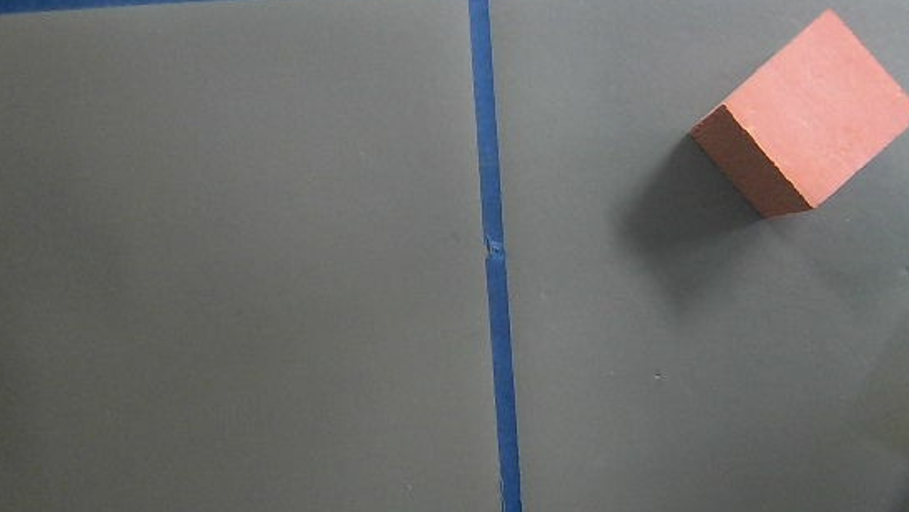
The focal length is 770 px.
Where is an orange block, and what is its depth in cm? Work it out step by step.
Position in the image: (820, 108)
Opposite edges: (759, 70), (852, 175)
Size in the image = √((852 − 759)² + (175 − 70)²) = 140 px
True size ≈ 5.9 cm
Depth = focal length × true size ÷ size in the image = 770 × 5.9 ÷ 140 = 32.5 cm
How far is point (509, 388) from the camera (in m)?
0.382
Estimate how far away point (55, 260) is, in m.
0.373
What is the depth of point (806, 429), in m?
0.387
